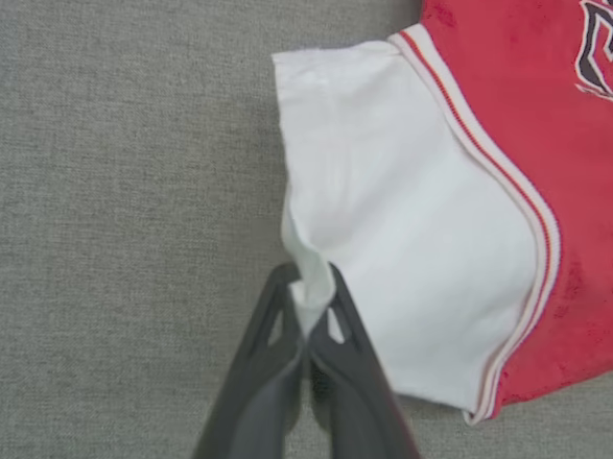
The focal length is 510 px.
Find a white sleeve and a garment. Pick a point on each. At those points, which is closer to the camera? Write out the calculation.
White sleeve: pixel (398, 210), depth ~ 15.3 cm
Garment: pixel (612, 184), depth ~ 22.3 cm
Compare the depths: 15.3 < 22.3
Closer: white sleeve
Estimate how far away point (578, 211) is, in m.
0.209
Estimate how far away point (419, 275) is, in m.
0.149
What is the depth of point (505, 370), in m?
0.191
